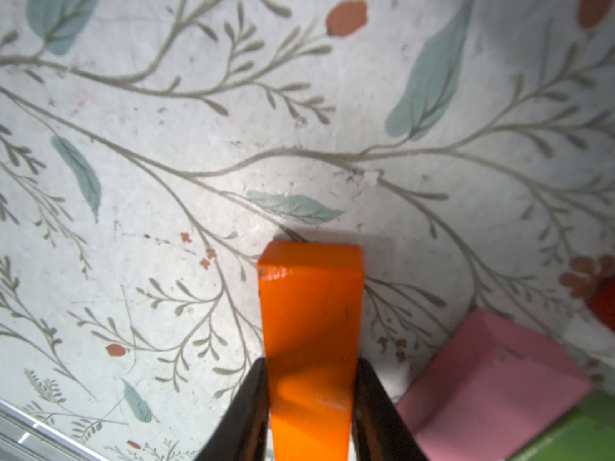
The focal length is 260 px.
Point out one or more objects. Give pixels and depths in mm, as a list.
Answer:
- bench (136, 191): 84 mm
- orange block (309, 304): 72 mm
- pink block (491, 379): 70 mm

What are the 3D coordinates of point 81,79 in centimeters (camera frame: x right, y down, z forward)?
(-6.3, -4.0, 7.3)

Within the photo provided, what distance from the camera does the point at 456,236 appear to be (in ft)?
0.232

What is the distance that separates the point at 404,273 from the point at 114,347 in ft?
0.414

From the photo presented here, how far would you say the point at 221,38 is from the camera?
63mm

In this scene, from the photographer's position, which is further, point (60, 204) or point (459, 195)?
point (60, 204)

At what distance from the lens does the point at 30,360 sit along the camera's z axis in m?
0.134

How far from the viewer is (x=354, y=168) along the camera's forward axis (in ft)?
0.226

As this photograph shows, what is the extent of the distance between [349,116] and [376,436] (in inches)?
2.94

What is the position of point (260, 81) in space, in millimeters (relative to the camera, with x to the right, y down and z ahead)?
(-12, -35, 65)

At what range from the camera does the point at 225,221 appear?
0.271 ft

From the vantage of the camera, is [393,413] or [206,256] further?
[206,256]

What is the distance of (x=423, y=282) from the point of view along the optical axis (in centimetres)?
7.8

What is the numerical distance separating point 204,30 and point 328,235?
58 millimetres

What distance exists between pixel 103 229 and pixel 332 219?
8.1cm

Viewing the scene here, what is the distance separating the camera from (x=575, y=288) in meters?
0.070

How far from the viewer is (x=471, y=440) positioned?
0.081 metres
